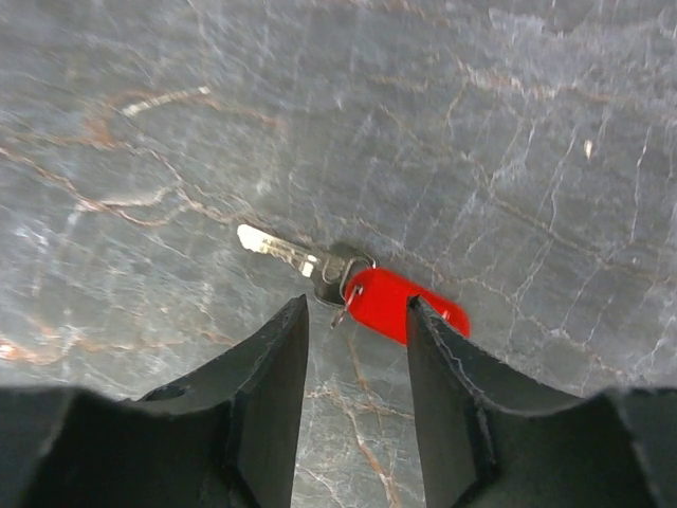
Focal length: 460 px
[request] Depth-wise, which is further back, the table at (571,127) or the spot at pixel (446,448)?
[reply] The table at (571,127).
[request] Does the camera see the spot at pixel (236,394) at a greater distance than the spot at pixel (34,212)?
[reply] No.
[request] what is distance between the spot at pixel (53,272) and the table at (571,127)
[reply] 0.201 m.
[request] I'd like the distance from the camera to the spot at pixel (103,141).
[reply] 0.174 m.
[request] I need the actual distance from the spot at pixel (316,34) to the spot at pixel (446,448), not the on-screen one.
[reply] 0.145 m.
